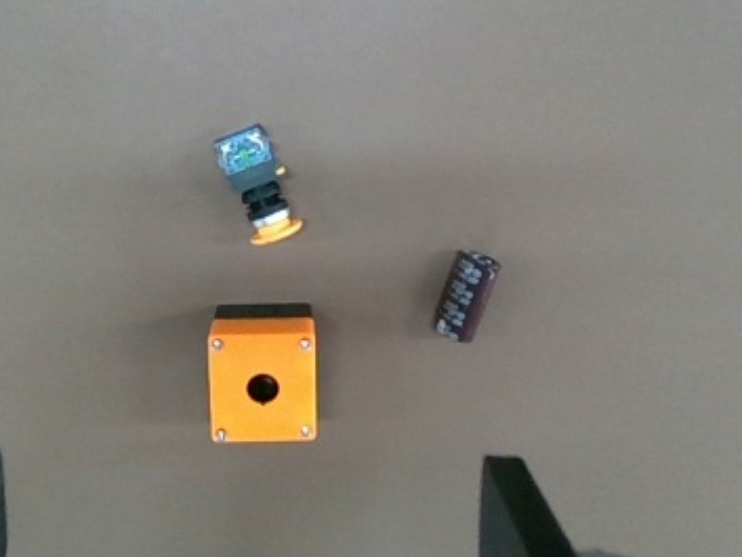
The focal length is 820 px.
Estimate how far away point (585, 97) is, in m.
0.576
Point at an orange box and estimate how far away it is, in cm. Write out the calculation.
Position in the image: (263, 343)
Opposite edges: (260, 306), (264, 440)
Apparent size = sqrt((264 - 260)**2 + (440 - 306)**2) = 134 px
Actual size ~ 9.2 cm
Depth = focal length * actual size / apparent size = 820 * 9.2 / 134 = 56.3 cm
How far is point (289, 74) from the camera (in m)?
0.568
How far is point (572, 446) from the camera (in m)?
0.627
